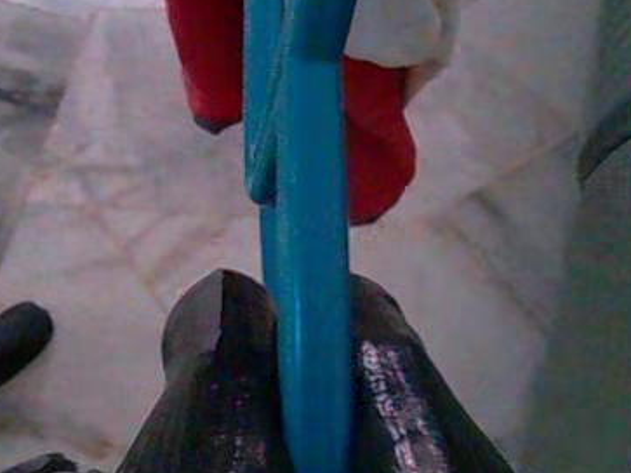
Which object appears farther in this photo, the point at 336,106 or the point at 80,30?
the point at 80,30

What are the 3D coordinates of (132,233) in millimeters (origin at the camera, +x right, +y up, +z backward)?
(-212, 1, -799)

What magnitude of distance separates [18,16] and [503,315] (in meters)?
0.717

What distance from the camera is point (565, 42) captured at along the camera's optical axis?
0.876m

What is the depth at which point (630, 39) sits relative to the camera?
0.490 metres

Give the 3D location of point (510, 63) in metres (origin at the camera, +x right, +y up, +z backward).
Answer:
(0.229, 0.203, -0.871)

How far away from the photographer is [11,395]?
733 mm

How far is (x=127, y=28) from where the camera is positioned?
0.899 metres

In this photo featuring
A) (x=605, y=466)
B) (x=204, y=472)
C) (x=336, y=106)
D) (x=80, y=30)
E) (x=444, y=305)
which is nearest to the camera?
(x=204, y=472)

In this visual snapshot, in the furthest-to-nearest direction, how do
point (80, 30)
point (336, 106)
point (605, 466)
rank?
point (80, 30) → point (605, 466) → point (336, 106)

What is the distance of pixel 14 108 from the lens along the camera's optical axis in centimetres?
86.2

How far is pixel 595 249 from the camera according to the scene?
0.442 metres

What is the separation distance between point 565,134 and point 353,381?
82.5cm

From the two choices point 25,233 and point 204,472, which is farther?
point 25,233

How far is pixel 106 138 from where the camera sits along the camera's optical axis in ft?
2.771

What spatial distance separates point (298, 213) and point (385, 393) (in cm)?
2.0

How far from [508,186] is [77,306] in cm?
50.3

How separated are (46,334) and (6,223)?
155 millimetres

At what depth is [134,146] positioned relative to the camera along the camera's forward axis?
2.755 ft

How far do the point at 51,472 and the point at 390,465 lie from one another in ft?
1.374

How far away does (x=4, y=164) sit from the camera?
0.835 metres

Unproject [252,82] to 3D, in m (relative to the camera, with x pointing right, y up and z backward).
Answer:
(-0.012, 0.029, -0.133)
